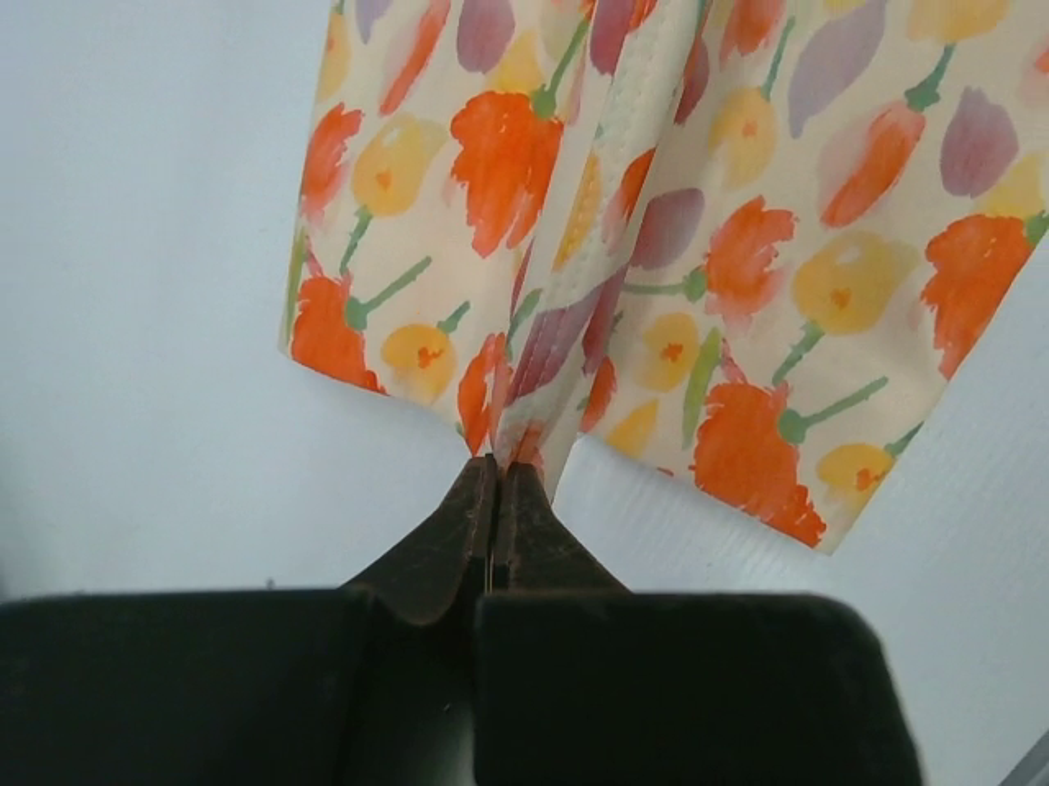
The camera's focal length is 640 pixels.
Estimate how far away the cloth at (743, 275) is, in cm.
21.3
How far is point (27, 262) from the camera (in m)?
0.283
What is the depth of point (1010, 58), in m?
0.175
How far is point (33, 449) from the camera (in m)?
0.306
